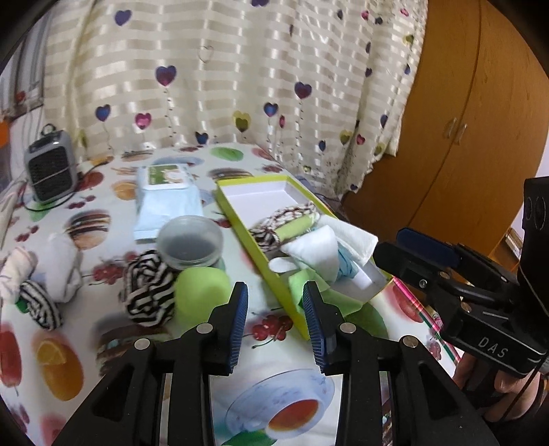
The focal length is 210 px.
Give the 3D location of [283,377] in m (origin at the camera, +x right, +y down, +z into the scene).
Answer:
(0.009, 0.138, 0.169)

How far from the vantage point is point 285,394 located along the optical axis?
6.08 inches

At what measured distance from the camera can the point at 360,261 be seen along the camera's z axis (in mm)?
272

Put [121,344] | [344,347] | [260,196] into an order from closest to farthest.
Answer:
[344,347] → [121,344] → [260,196]

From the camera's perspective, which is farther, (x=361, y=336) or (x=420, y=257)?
(x=420, y=257)

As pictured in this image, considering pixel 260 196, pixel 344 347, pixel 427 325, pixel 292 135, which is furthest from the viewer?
pixel 292 135

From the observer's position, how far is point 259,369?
0.563ft

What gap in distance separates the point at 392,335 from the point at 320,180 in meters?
0.785

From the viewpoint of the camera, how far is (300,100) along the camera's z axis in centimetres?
64.4

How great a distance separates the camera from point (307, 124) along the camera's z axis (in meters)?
0.712

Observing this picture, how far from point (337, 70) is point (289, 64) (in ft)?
0.656

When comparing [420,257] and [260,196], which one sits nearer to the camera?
[420,257]

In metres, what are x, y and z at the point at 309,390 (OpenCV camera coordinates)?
(0.034, 0.151, 0.161)

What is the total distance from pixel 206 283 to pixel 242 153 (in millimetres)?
461

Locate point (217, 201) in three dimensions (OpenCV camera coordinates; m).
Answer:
(-0.098, -0.054, 0.357)

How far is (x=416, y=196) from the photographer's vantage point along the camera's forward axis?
77.6cm

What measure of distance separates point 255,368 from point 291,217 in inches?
7.74

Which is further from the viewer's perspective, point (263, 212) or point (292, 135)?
point (292, 135)

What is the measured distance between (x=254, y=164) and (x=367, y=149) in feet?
1.944

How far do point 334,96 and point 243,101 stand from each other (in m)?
0.361

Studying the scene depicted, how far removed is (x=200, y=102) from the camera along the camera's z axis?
48.8 cm

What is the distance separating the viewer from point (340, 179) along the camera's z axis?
1.004 meters

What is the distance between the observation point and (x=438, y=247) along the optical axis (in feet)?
0.436
